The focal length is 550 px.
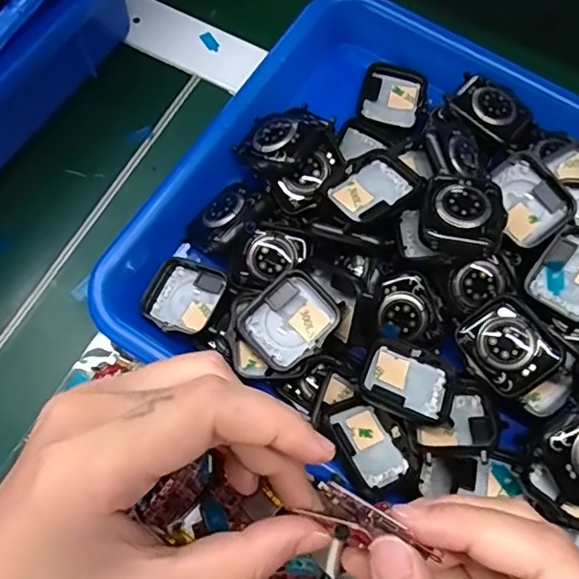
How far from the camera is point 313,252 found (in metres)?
0.279

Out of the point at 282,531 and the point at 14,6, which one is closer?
the point at 282,531

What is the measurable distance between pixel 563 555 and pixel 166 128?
11.67 inches

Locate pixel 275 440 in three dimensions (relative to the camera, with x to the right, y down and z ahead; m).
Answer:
(-0.004, 0.041, 0.152)

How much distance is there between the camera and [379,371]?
25.6 cm

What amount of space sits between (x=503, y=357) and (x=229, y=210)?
0.481ft

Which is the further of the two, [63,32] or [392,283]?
[63,32]

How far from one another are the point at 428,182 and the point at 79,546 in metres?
0.205

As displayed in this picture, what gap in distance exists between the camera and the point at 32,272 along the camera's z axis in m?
0.303

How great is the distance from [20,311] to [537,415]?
0.263 meters

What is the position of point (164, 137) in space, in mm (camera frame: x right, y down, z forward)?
(-77, -93, 341)

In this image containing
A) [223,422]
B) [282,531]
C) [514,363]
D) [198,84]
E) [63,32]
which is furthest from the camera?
[198,84]

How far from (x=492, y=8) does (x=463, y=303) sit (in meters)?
0.904

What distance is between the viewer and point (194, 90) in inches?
13.67

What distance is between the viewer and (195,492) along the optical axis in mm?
240

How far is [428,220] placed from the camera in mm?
253

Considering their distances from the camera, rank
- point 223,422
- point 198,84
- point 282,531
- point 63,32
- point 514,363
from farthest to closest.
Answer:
point 198,84
point 63,32
point 514,363
point 282,531
point 223,422

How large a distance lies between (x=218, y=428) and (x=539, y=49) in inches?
43.22

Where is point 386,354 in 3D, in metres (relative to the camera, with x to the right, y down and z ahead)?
(0.046, 0.031, 0.263)

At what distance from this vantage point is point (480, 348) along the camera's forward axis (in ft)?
0.832

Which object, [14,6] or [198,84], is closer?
[14,6]

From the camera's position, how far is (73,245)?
1.025ft

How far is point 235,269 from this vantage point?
0.908 ft
